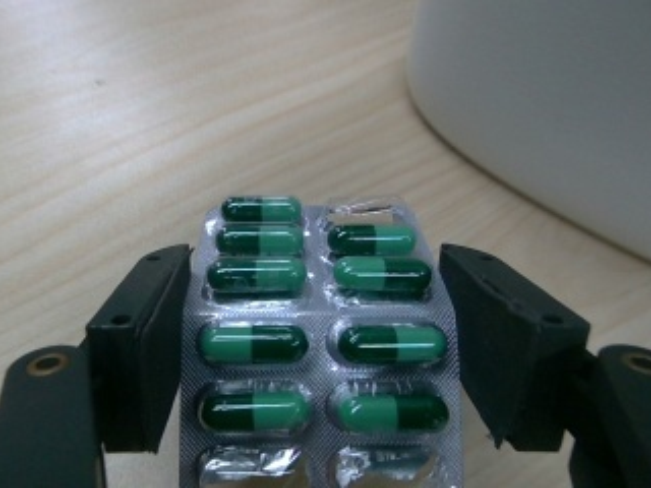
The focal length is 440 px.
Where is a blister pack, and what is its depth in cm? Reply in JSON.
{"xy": [322, 387], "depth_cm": 8.1}
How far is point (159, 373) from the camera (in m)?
0.074
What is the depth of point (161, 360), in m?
0.075
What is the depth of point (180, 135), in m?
0.171
